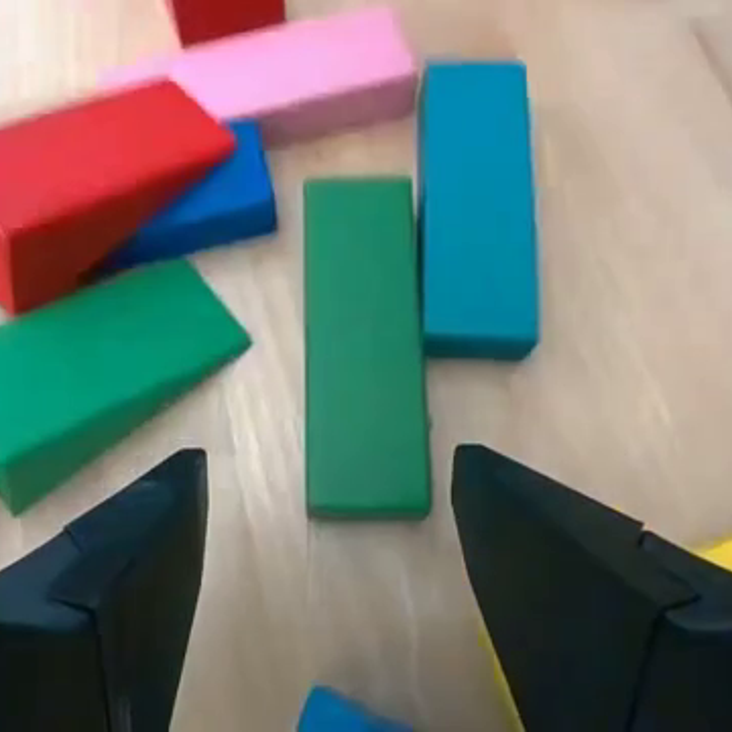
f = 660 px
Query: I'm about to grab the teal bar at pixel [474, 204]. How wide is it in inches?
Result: 1in.
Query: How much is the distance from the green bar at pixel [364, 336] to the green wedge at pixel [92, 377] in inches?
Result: 2in.
